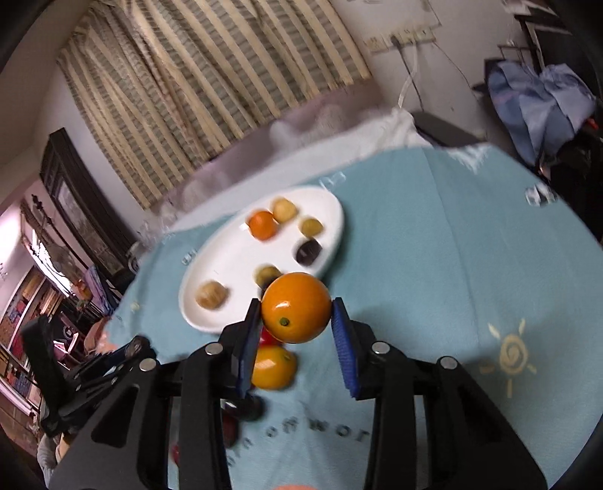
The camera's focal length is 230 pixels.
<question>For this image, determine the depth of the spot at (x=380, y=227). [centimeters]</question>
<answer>22.9</answer>
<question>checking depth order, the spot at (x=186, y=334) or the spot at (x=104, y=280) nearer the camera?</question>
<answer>spot at (x=186, y=334)</answer>
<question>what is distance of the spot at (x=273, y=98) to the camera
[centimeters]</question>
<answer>81.1</answer>
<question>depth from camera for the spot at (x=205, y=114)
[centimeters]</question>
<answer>78.8</answer>
